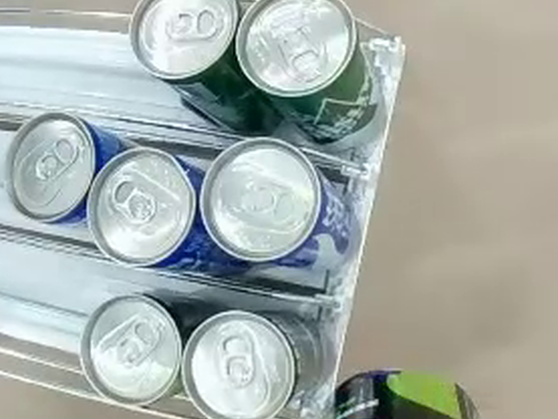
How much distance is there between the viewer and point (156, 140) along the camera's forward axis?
464mm

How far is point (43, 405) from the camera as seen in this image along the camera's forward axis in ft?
1.55

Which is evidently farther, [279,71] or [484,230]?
[484,230]

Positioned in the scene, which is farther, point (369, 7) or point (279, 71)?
point (369, 7)

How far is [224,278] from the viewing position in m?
0.42

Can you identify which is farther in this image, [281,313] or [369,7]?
[369,7]

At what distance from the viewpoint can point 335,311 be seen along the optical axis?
427mm

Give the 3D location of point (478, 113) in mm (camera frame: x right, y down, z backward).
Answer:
(119, -60, -428)

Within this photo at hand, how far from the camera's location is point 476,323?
0.41 meters

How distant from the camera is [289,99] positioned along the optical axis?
1.018 feet

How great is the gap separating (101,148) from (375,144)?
17.3cm

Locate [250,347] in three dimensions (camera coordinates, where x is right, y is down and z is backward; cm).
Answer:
(-1.3, 6.0, -31.5)

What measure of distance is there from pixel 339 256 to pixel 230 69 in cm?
12.3

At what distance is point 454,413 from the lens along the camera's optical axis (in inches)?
6.51

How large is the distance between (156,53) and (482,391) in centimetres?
26.5

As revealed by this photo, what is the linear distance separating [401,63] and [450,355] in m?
0.18

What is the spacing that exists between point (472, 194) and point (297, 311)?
125 millimetres

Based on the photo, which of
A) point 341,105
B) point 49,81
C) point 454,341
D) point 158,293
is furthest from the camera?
point 49,81

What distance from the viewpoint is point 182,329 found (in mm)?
329

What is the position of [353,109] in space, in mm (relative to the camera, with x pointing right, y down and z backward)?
(35, -49, -350)

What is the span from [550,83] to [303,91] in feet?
0.64

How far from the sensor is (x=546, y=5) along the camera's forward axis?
0.43 metres

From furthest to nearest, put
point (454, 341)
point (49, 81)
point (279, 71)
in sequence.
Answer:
1. point (49, 81)
2. point (454, 341)
3. point (279, 71)
